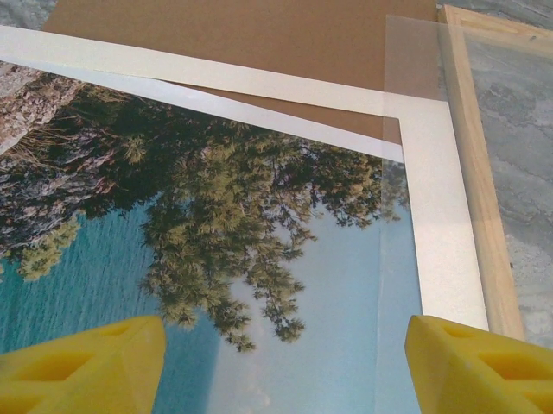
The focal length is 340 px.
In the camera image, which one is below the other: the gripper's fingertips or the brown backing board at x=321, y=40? the gripper's fingertips
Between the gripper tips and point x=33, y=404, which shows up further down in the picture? point x=33, y=404
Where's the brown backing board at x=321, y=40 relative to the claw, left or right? right
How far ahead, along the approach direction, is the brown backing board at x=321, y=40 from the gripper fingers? 25.1 cm
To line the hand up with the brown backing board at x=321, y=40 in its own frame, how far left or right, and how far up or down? right by 3.1 cm, then up by 7.6 cm
